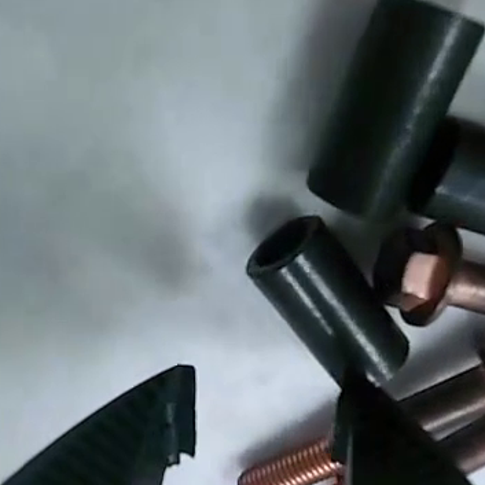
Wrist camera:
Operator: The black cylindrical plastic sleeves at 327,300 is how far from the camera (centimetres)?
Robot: 12.0 centimetres.
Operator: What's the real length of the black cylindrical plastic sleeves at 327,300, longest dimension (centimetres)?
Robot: 3.9 centimetres.
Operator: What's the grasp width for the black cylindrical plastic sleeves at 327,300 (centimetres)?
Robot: 1.8 centimetres.
